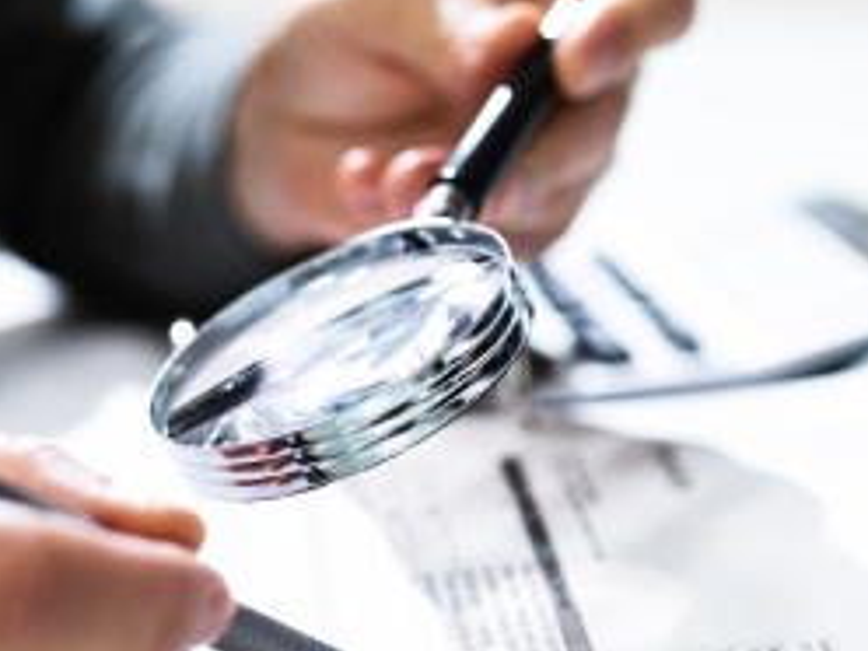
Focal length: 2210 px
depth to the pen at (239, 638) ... 44.7cm
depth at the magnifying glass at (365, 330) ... 54.5cm
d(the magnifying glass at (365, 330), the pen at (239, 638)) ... 11.9cm
